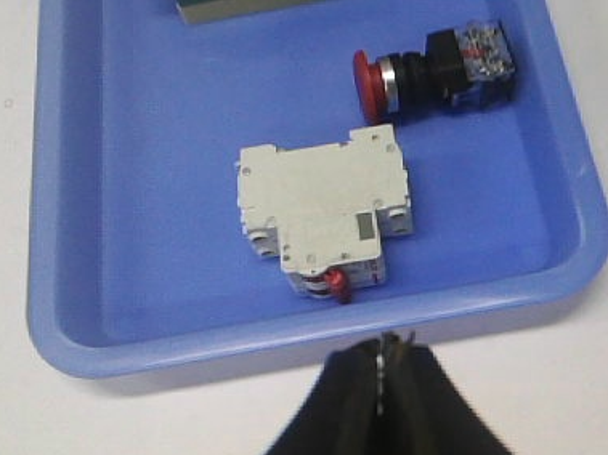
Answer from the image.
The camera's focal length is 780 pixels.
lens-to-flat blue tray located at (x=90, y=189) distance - 40.7 cm
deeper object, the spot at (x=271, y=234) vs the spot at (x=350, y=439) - the spot at (x=271, y=234)
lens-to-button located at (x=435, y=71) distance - 37.8 cm
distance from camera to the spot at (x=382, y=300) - 36.3 cm
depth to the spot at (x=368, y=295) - 36.5 cm
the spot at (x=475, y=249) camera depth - 36.7 cm
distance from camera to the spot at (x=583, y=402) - 33.2 cm
